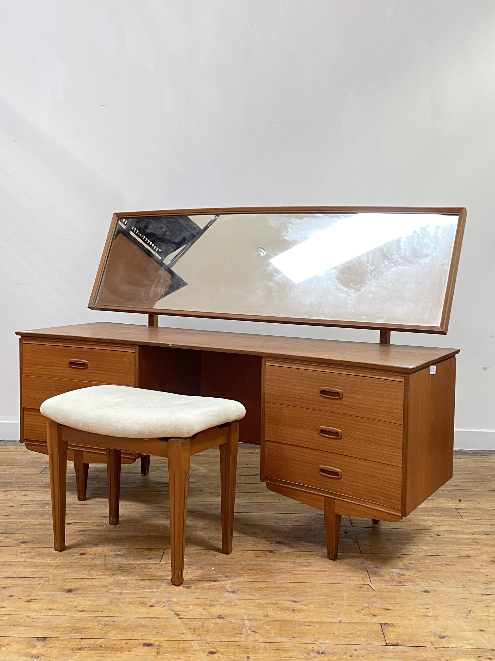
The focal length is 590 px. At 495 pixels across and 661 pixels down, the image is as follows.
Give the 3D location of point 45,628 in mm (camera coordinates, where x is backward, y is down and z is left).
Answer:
(-1438, 727, 494)

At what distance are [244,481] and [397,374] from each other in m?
1.16

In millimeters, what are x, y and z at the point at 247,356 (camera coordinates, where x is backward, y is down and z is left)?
(-2443, 109, 0)

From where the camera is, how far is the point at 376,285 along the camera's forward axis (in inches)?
83.9

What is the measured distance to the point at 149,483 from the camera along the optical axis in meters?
2.54

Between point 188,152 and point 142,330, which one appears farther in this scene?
point 188,152

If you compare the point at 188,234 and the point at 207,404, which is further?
the point at 188,234

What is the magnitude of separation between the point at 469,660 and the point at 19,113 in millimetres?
3079

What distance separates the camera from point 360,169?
115 inches

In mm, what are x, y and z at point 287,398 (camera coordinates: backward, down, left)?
(-1871, 215, -127)

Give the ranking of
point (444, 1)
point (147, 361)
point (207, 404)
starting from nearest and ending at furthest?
point (207, 404) < point (147, 361) < point (444, 1)

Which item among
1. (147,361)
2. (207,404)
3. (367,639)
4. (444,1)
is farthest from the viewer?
(444,1)

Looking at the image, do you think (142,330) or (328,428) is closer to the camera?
(328,428)

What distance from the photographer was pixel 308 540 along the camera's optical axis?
6.52ft

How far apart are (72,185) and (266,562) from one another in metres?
2.18

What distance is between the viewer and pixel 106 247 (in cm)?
269

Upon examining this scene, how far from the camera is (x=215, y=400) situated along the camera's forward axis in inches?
70.5

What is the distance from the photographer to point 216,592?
162cm

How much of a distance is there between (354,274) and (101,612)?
4.51 feet

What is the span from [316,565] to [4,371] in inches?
82.9

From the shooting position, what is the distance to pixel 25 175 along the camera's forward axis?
3098 millimetres

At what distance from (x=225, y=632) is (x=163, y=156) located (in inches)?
91.8

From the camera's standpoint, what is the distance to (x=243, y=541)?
1966 mm
